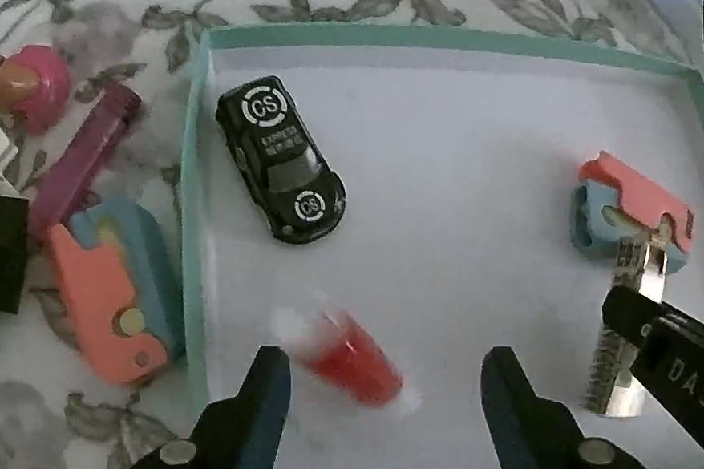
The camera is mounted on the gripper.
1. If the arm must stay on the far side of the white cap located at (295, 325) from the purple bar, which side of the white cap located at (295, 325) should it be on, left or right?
Right.
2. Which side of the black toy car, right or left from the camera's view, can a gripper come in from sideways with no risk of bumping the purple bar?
Right.
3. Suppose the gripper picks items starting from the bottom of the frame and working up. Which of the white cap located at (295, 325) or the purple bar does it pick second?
The purple bar.
